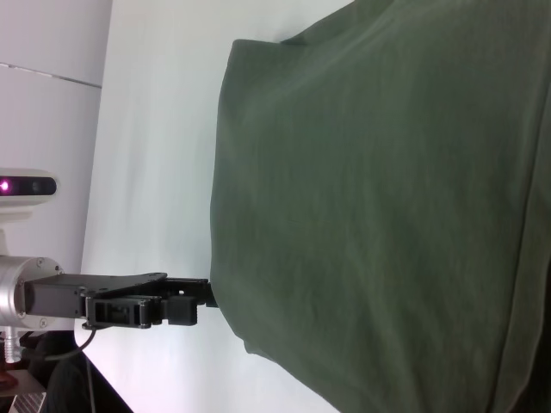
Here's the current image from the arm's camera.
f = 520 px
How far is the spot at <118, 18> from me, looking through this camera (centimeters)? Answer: From where the picture was taken, the spot at <118, 18> is about 78.8 centimeters away.
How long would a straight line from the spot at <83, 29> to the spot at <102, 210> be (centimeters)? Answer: The spot at <102, 210> lies at a distance from the spot at <83, 29> of about 32.3 centimeters.
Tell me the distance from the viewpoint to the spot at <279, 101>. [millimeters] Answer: The spot at <279, 101> appears at a camera distance of 371 millimeters.
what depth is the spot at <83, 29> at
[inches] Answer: Measured from the camera, the spot at <83, 29> is 34.1 inches away.
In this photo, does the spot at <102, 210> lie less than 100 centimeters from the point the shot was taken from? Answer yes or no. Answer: yes
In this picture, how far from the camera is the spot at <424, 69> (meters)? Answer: The estimated depth of the spot at <424, 69> from the camera is 0.272 meters.
